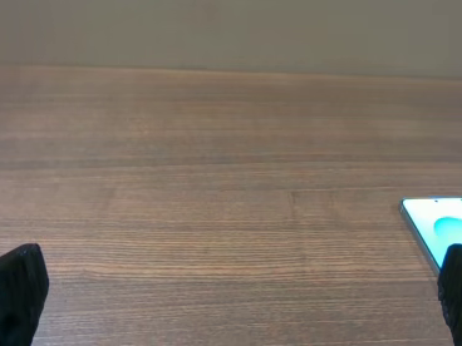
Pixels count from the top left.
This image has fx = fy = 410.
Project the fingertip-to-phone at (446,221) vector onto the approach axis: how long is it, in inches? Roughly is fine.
8 inches.

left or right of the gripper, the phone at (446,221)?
Right.

